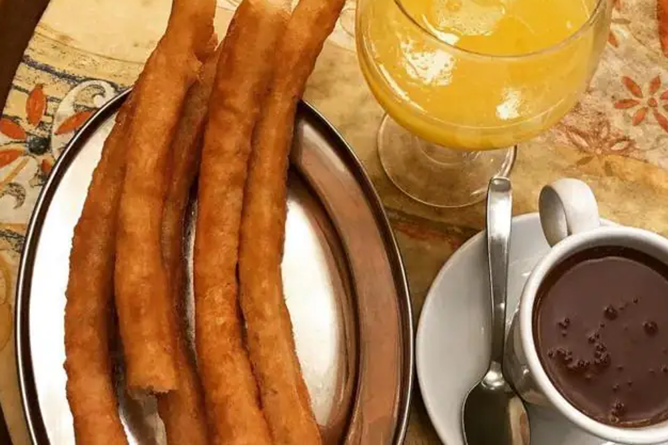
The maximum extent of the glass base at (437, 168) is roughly 6cm.
